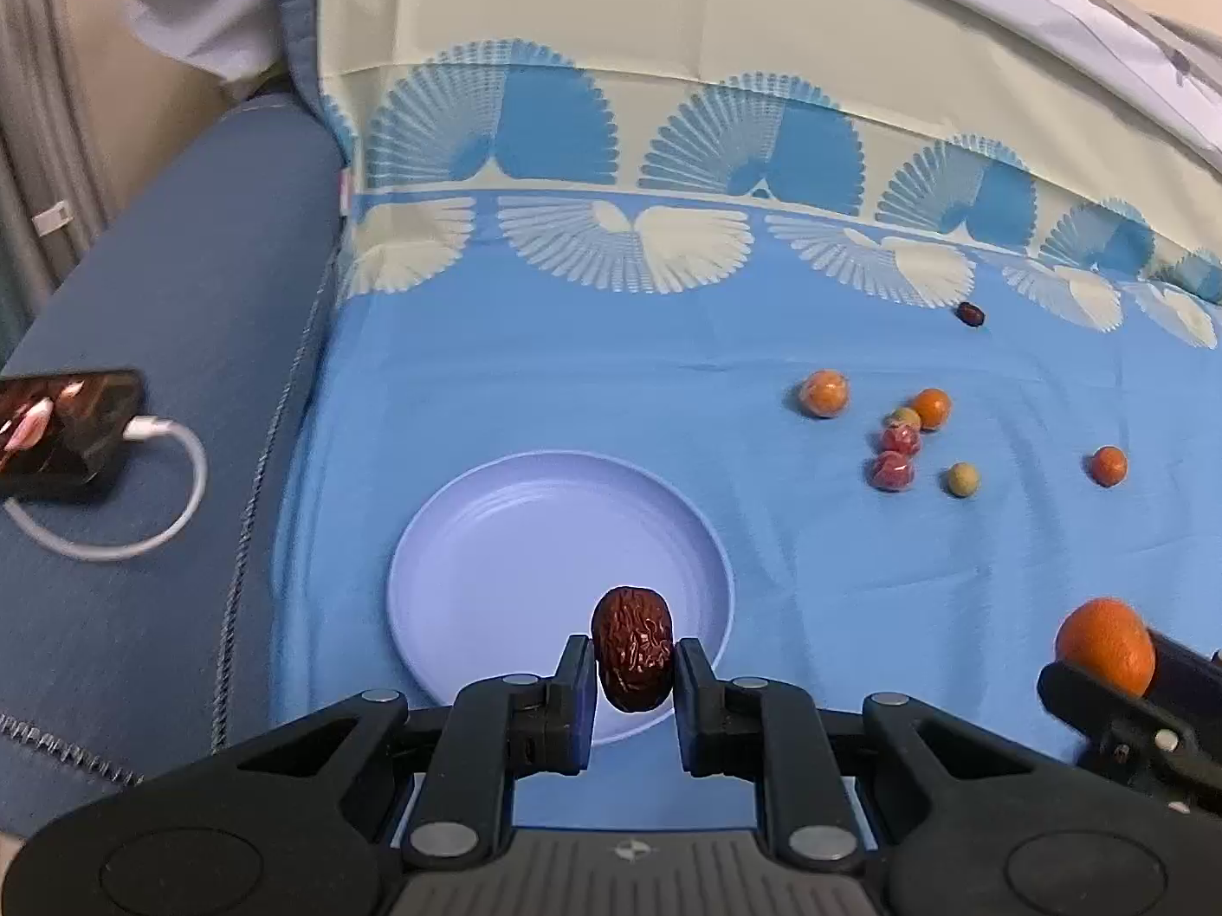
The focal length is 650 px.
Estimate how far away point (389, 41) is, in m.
0.487
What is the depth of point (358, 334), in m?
0.510
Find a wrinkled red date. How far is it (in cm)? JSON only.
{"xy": [631, 645], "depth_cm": 14.5}
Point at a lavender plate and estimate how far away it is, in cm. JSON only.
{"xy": [517, 557], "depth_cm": 39.2}
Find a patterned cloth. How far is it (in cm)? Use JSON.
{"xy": [571, 352], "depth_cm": 52.9}
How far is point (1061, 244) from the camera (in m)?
0.762
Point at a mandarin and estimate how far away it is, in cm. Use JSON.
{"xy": [1103, 645], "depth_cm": 15.1}
